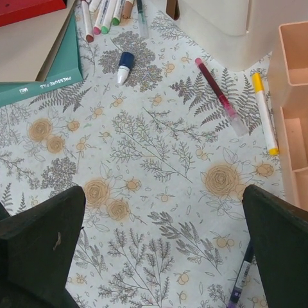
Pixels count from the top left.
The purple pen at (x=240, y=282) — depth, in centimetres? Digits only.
30.2
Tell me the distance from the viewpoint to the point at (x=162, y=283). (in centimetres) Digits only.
32.8
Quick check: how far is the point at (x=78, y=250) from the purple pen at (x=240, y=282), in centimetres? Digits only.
20.4
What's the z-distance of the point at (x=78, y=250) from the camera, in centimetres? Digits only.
36.4
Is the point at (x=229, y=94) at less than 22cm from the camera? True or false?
false
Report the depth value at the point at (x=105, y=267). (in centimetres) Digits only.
34.9
